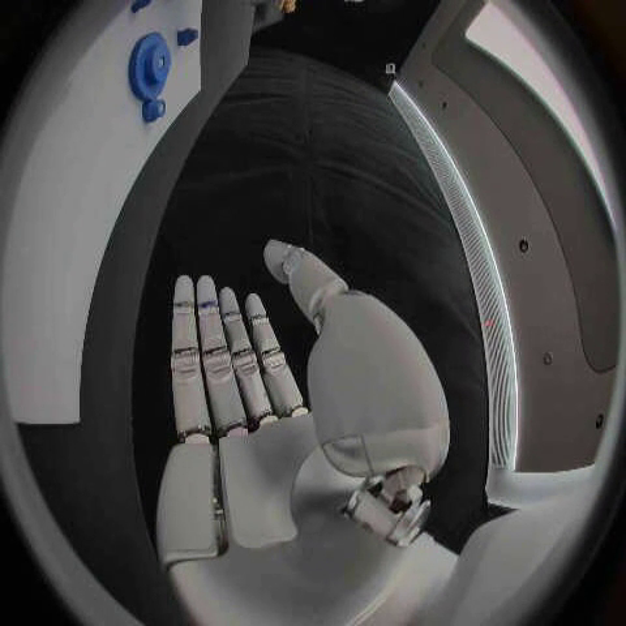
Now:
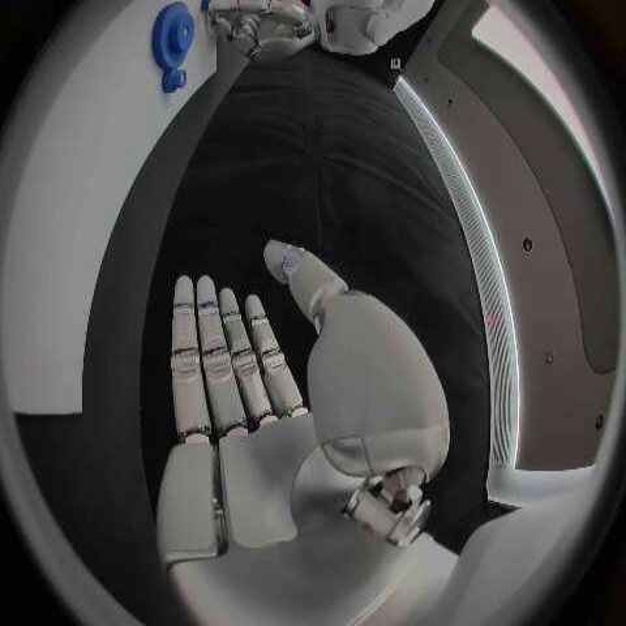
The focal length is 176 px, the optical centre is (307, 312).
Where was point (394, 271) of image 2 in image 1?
[389, 278]
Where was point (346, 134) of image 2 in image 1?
[341, 142]
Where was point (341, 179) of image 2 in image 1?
[335, 187]
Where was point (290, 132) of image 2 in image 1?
[285, 141]
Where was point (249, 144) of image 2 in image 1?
[244, 154]
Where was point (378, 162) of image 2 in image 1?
[373, 168]
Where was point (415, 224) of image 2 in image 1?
[410, 230]
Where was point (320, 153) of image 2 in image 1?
[314, 161]
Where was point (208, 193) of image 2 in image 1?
[203, 204]
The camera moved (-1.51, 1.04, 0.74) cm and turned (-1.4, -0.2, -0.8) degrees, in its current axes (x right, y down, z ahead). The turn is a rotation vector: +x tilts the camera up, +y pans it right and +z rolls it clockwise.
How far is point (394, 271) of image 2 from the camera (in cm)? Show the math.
In image 1: (389, 278)
Lens distortion: too large to triangulate
Estimated depth: about 76.3 cm
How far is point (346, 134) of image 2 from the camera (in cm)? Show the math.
In image 1: (341, 142)
Lens distortion: too large to triangulate
Estimated depth: about 87.6 cm
